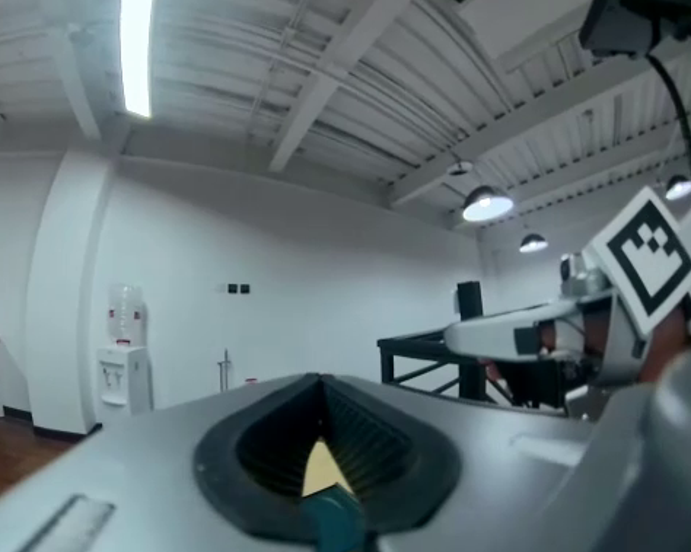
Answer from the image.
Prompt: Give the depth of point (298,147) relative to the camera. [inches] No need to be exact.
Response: 82 inches

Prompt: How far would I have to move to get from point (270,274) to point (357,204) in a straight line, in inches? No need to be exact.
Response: 57 inches

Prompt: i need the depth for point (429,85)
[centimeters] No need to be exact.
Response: 144 centimeters

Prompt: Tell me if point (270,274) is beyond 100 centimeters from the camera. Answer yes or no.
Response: yes

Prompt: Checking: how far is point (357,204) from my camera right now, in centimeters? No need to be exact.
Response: 273 centimeters

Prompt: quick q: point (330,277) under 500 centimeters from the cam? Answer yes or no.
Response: yes

